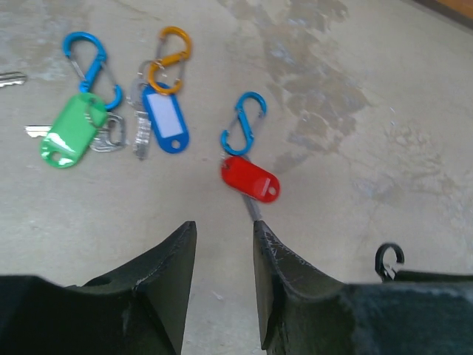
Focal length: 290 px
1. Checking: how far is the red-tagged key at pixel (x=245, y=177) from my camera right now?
About 20.3 centimetres.
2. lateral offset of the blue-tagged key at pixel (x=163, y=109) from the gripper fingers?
Approximately 4.2 centimetres left.
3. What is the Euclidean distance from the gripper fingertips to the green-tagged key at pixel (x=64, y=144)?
The fingertips are 10.6 centimetres from the green-tagged key at pixel (x=64, y=144).
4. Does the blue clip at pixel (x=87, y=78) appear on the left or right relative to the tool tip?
For the blue clip at pixel (x=87, y=78), it's left.
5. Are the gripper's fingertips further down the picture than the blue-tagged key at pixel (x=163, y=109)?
Yes.
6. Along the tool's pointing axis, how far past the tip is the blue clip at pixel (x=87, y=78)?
The blue clip at pixel (x=87, y=78): 8.2 centimetres.
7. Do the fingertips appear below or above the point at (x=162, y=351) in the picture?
In the picture, the fingertips are above the point at (x=162, y=351).
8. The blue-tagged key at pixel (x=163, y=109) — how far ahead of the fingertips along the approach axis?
8.1 centimetres more.
